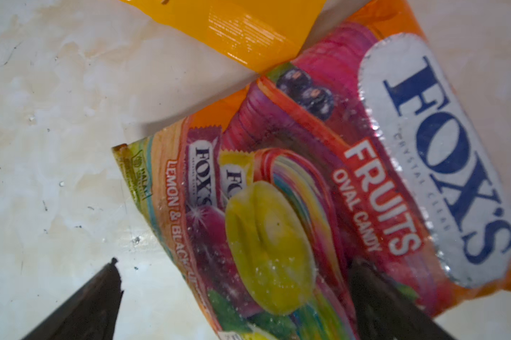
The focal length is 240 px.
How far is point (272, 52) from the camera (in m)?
0.105
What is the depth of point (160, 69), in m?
0.129
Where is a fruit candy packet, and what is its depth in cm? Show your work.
Pixel: (335, 165)
Edges: (189, 286), (476, 134)
Apparent span = √((476 − 189)² + (286 − 134)²) = 325 px
Physical span ≈ 12.6 cm
Distance = focal length × physical span / apparent span = 240 × 12.6 / 325 = 9.3 cm
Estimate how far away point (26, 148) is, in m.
0.141
